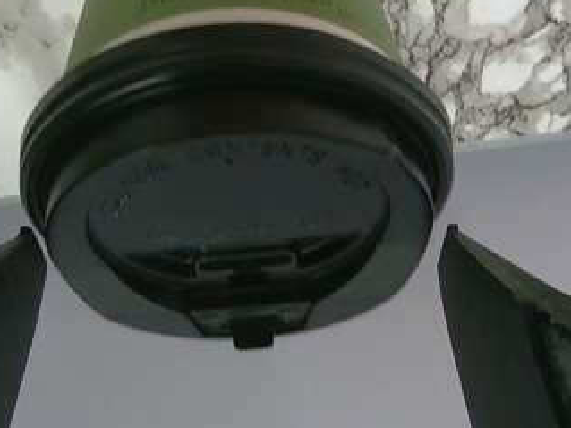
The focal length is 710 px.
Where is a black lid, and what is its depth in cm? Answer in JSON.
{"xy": [235, 179], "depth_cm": 12.6}
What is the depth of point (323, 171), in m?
0.126
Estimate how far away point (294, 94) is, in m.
0.117
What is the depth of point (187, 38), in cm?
11.6
